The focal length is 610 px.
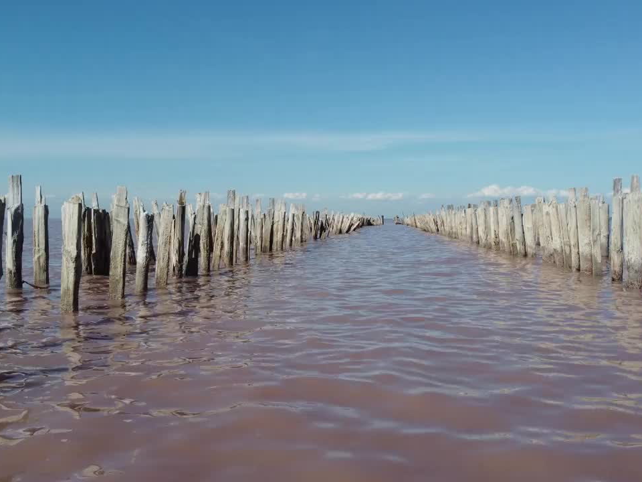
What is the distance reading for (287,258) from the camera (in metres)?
16.8

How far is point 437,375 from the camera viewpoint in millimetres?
4419

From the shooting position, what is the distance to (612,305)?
7.69 metres

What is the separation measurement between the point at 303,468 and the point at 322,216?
32.3 metres

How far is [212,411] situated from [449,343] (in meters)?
2.55

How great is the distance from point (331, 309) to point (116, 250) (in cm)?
296

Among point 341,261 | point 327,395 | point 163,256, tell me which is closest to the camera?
point 327,395

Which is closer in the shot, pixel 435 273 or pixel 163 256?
pixel 163 256

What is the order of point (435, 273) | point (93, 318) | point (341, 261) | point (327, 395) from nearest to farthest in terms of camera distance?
point (327, 395) → point (93, 318) → point (435, 273) → point (341, 261)

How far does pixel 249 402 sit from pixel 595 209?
852 cm

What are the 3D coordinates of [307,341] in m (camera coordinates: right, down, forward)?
(-0.12, 0.92, 5.60)

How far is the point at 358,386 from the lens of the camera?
4169 mm

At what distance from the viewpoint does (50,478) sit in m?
2.80

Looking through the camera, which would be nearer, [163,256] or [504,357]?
[504,357]

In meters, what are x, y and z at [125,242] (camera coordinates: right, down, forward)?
(-2.59, 0.01, 8.12)

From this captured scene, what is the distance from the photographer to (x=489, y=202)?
2113cm

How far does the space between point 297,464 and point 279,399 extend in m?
0.98

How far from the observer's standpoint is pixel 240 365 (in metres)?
4.77

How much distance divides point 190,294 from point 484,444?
21.5 ft

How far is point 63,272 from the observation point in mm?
7452

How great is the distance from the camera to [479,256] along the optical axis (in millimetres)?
16758

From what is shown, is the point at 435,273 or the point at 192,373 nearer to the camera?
the point at 192,373

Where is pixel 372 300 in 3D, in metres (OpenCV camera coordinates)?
(0.69, 0.80, 8.27)
